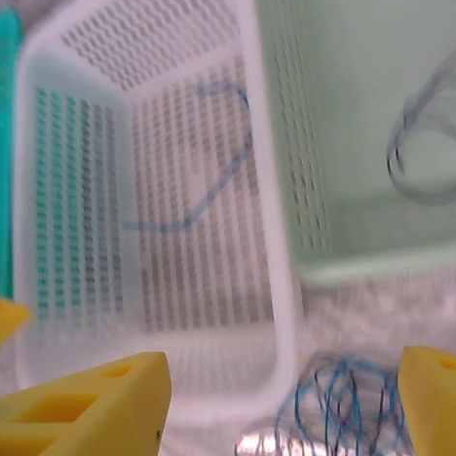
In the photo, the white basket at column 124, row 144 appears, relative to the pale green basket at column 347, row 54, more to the left.
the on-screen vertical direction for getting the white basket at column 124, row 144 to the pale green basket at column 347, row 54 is up
